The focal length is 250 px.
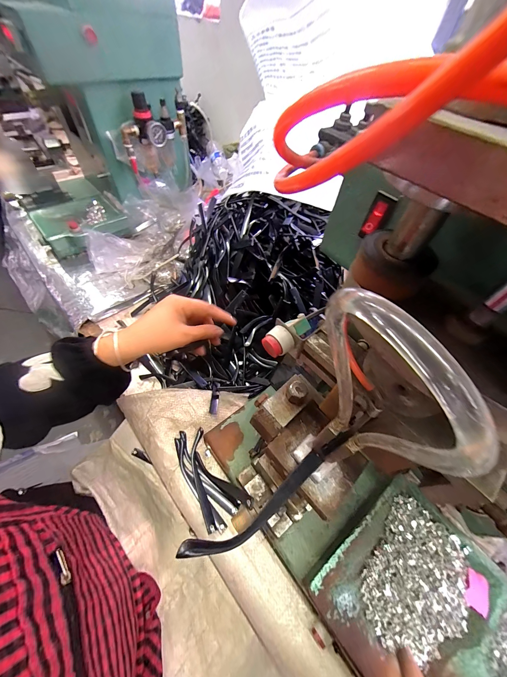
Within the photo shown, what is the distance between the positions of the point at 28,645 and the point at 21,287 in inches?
43.39

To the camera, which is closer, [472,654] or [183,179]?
[472,654]

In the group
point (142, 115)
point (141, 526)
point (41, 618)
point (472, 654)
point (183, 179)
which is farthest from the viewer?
point (183, 179)

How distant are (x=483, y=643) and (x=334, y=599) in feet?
0.549

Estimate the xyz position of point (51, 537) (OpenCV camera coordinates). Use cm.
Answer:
(-18.8, 18.5, 23.3)

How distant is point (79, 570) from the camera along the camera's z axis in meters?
0.234

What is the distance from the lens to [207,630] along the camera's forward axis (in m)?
0.359

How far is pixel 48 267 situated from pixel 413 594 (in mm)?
911

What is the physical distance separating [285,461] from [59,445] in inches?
23.43

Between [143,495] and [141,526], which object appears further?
[143,495]

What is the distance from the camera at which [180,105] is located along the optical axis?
1.941 ft

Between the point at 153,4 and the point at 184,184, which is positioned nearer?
the point at 153,4

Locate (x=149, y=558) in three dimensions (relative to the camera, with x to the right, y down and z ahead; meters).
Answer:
(-0.152, 0.320, 0.365)

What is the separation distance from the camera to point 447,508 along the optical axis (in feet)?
1.093

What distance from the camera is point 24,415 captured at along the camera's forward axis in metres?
0.323

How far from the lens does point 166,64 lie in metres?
0.624

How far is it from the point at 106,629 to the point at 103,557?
69mm

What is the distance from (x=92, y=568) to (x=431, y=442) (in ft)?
1.116

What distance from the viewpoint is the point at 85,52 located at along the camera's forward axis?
55.4cm

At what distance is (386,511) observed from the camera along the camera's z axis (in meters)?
0.333

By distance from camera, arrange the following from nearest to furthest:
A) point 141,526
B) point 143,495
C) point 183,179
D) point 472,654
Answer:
point 472,654, point 141,526, point 143,495, point 183,179

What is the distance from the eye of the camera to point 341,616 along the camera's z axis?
10.75 inches

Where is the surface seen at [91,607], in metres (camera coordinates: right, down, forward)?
(-0.145, 0.240, 0.224)
